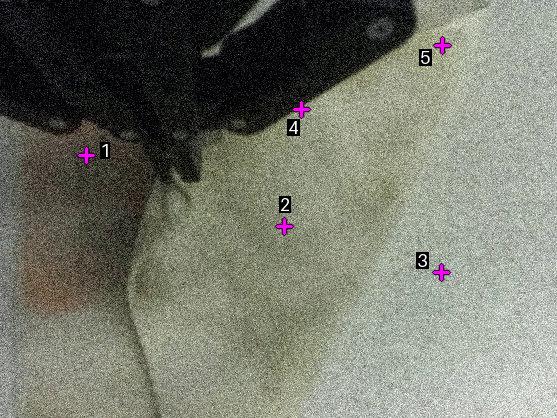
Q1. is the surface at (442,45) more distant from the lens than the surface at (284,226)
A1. yes

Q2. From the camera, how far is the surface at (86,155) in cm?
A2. 22.3 cm

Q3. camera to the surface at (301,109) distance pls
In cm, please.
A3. 21.6 cm

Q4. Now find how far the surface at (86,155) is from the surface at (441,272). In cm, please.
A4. 19.2 cm

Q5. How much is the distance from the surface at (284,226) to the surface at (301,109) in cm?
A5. 6.1 cm

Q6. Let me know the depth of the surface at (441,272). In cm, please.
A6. 21.3 cm

